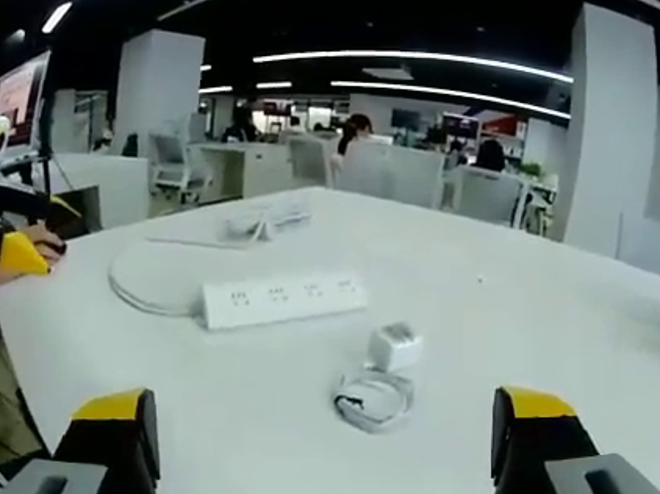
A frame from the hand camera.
To slide the charger until it touches the power strip, which way, left or right, must the charger be pushed as seen in the image? Left
On a slide of this picture viewed from its reverse side, which way from the charger is the power strip, right or left? Right
